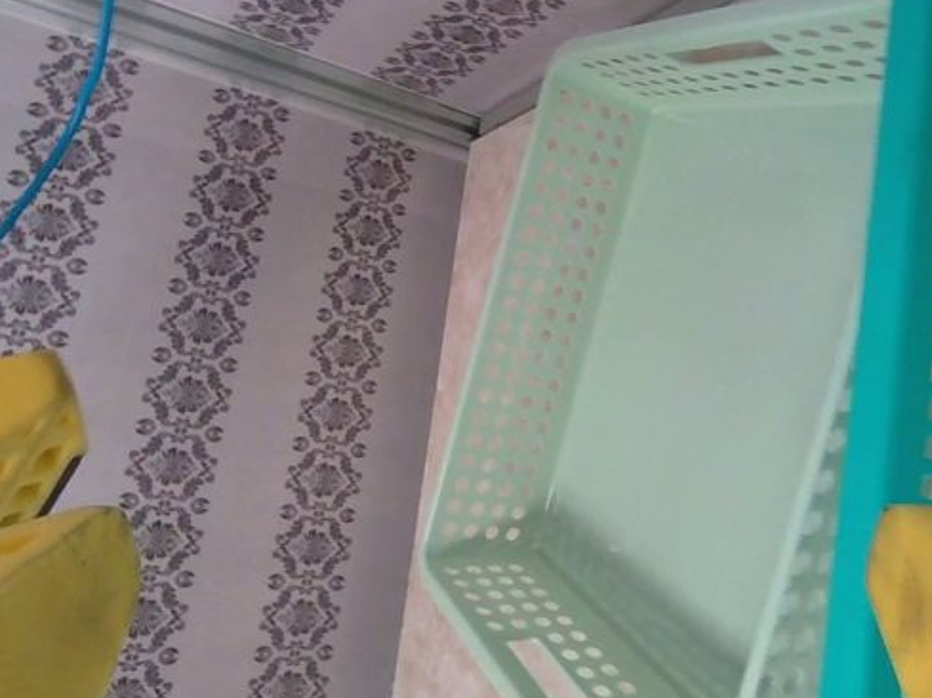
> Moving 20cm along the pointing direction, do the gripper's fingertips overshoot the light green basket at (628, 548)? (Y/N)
N
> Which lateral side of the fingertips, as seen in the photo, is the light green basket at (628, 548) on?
Right
